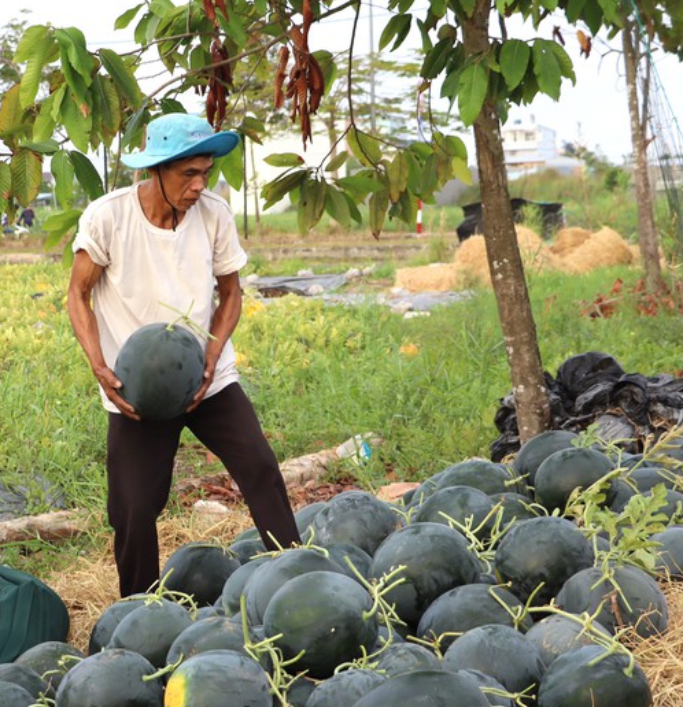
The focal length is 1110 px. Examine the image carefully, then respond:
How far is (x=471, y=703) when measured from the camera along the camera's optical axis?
2.09 m

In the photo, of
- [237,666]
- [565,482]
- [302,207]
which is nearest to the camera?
[237,666]

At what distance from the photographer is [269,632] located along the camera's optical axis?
2429 mm

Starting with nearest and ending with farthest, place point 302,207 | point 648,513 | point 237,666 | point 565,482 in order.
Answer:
point 237,666
point 648,513
point 565,482
point 302,207

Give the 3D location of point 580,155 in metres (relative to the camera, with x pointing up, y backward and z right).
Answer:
(3.97, -22.37, 4.79)

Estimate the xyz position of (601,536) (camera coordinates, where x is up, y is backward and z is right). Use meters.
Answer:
(-0.52, -3.15, 0.74)

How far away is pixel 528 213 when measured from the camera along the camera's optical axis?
18.8 m

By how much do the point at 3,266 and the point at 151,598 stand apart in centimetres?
1653

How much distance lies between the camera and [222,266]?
12.3ft

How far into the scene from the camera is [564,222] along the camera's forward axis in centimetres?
2085

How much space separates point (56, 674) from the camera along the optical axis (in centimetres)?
270

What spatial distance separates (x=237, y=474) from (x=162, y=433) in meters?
0.28

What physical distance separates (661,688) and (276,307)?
8605 millimetres

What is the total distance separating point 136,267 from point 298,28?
100 cm

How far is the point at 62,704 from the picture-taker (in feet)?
7.79

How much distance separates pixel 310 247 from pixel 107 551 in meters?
18.7

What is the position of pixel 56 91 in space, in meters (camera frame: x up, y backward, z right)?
(0.84, -3.53, -0.91)

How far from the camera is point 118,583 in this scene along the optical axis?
13.1 ft

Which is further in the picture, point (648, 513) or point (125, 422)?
point (125, 422)

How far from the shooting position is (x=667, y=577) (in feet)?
10.4

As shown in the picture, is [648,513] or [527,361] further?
[527,361]

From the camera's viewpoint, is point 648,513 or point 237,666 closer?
point 237,666

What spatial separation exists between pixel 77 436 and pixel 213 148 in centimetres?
301
